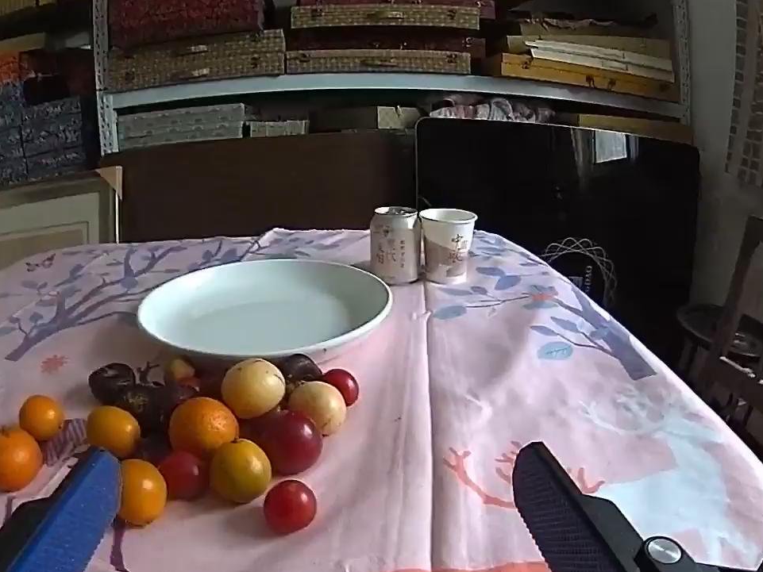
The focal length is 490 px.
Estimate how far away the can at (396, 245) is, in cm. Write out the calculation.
Actual size ≈ 6.1 cm
Endpoints: (370, 245), (419, 245)
Size in pixels = 419 - 370 = 49 px
Depth = focal length · actual size / size in pixels = 490 · 6.1 / 49 = 61.0 cm
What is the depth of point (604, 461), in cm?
28.2
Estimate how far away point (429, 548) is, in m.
0.234
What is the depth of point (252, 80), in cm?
126.2
